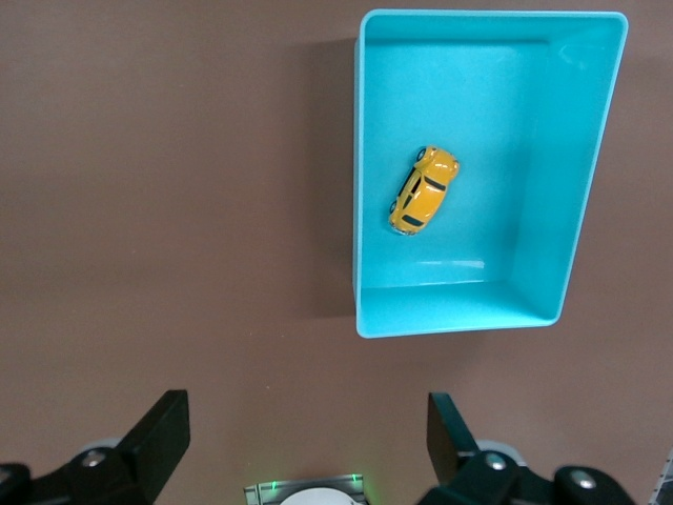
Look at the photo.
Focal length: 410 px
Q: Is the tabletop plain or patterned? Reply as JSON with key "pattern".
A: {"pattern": "plain"}
Q: Compared with the jaws, is the yellow beetle car @ 425,190 on the left or the right?
A: right
Q: Does aligning the hand with the bin @ 504,136 involve moving right? (Y/N)
A: Y
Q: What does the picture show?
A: A yellow toy car sits in a blue bin on a brown surface, with black gripper fingers at the bottom of the view.
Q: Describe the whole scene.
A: A bright blue rectangular bin rests on a plain brown surface, with a small yellow toy car inside it. Two black gripper fingers reach in from the bottom edge, with a pale round object in a dark frame between them.
